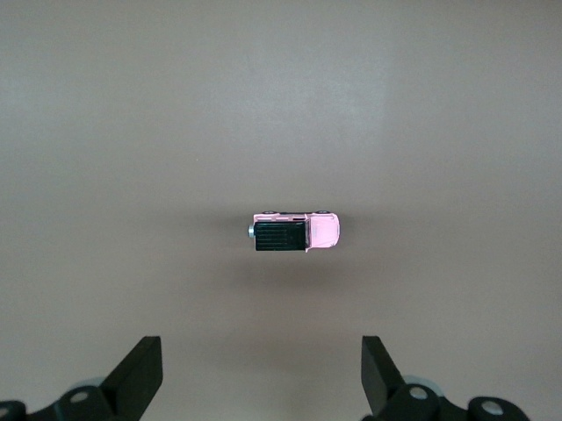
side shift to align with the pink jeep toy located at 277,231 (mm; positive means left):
-2
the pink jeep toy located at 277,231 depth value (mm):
469
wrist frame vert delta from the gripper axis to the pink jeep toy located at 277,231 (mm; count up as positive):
11
